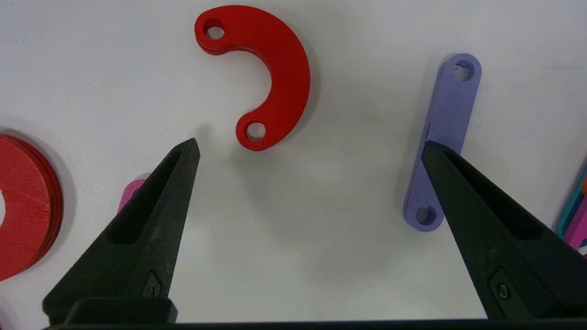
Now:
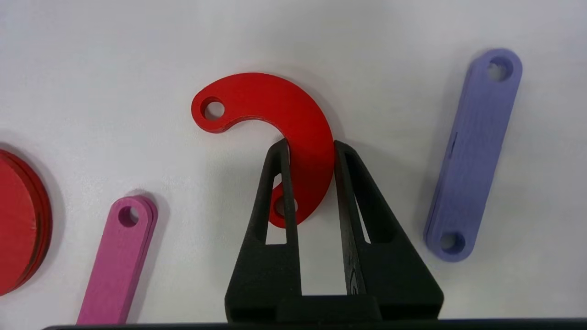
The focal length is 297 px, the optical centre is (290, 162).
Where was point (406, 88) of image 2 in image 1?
[388, 85]
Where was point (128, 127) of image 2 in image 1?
[138, 116]
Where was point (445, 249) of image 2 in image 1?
[421, 221]
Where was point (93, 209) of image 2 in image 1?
[104, 192]
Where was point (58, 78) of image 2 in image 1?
[68, 68]
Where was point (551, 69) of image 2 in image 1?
[503, 72]
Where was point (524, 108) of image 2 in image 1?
[483, 103]
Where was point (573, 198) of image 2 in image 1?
[519, 177]
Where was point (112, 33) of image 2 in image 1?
[122, 27]
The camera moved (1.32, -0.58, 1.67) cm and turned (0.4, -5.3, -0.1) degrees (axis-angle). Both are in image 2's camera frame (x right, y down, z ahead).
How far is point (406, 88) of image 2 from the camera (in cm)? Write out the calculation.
Same point in image 1: (388, 85)
Lens distortion: small
Without the rotation = (388, 85) rotated by (-0.4, 5.3, 0.1) degrees = (419, 85)
Disparity in x = 419 - 406 = 13 px
Pixels from centre = 419 - 290 = 129 px
Depth = (focal length · move right - pixels from centre · move ahead) / disparity = (297 · 1.32 - 129 · 1.67) / 13 = (392.04 - 215.43) / 13 = 176.61 / 13 = 13.6 cm
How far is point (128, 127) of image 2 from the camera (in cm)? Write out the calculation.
Same point in image 1: (138, 116)
Lens distortion: small
Without the rotation = (138, 116) rotated by (-0.4, 5.3, 0.1) degrees = (171, 120)
Disparity in x = 171 - 128 = 43 px
Pixels from centre = 171 - 290 = -119 px
Depth = (focal length · move right - pixels from centre · move ahead) / disparity = (297 · 1.32 - (-119) · 1.67) / 43 = (392.04 - (-198.73)) / 43 = 590.77 / 43 = 13.7 cm
